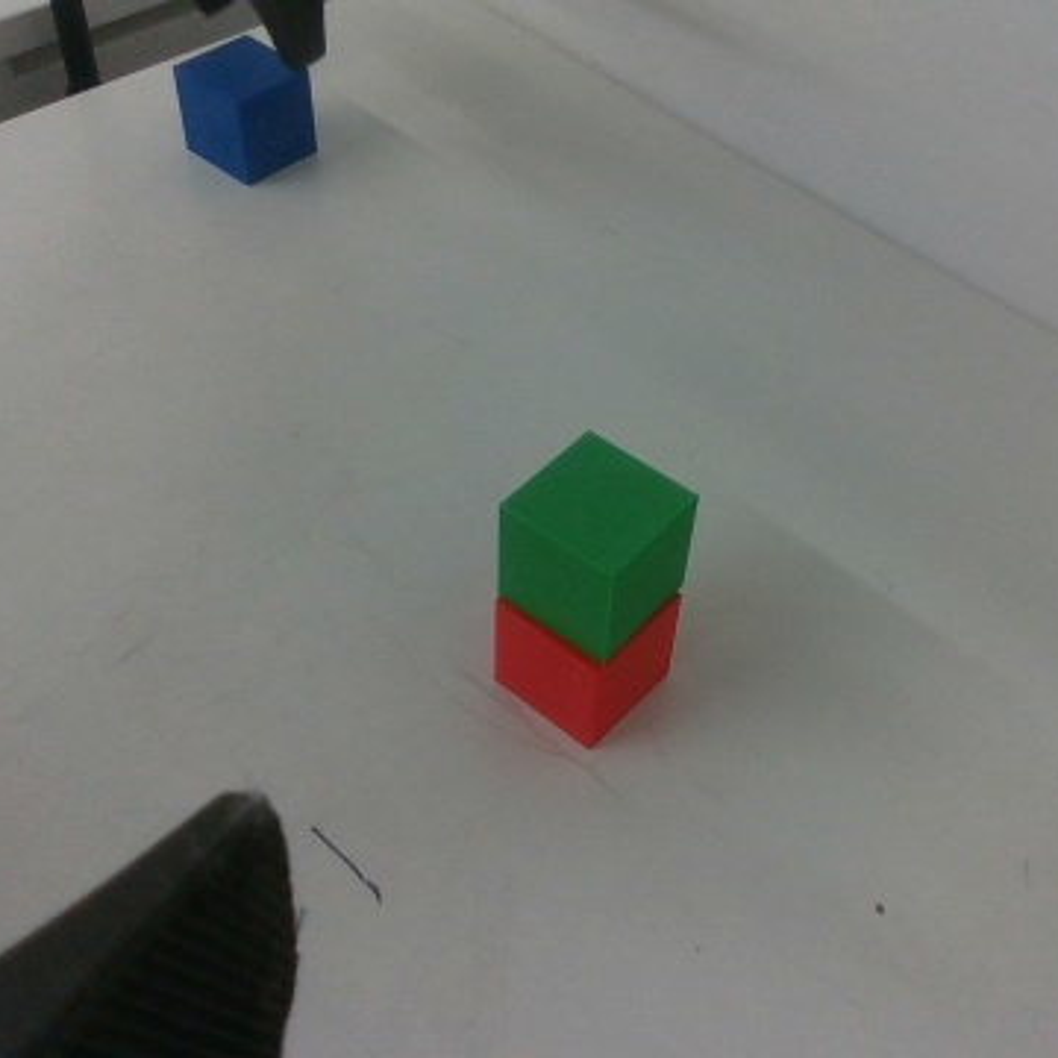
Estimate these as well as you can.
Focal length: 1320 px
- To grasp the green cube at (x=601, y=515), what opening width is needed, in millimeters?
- I'd estimate 67 mm.
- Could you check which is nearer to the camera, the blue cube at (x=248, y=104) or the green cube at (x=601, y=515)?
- The green cube is closest.
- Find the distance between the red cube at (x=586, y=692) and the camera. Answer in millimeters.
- Estimated at 486 mm.
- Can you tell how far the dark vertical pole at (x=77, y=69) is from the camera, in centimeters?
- 86.3 cm or so.
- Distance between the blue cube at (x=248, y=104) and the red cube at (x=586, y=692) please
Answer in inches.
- approx 15.6 in
